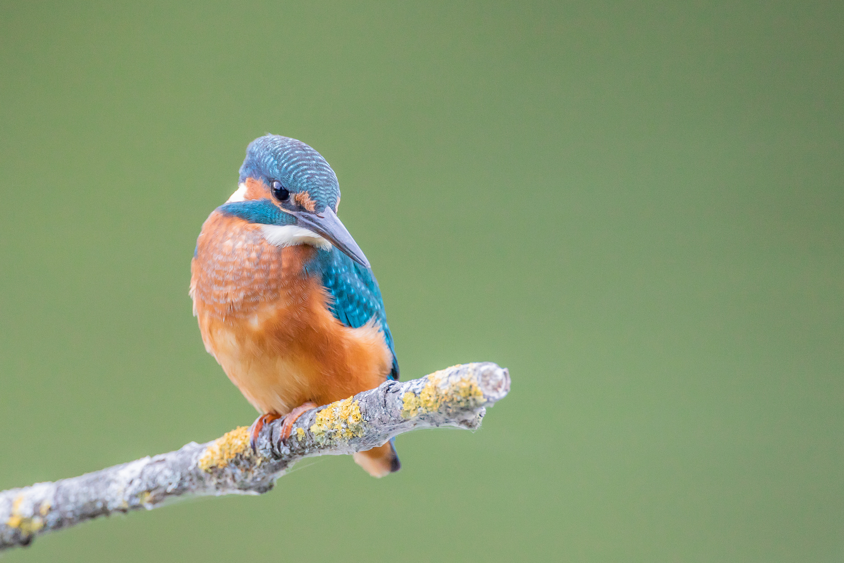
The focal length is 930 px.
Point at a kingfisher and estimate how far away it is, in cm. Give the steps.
Location: (291, 294)
Endpoints: (253, 142), (370, 474)
Apparent span = √((370 - 253)² + (474 - 142)²) = 352 px
Actual span ≈ 12.3 cm
Distance from the camera = focal length · actual span / apparent span = 930 · 12.3 / 352 = 32.5 cm
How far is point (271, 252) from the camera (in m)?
0.322
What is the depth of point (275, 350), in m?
0.321
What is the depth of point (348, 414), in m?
0.278
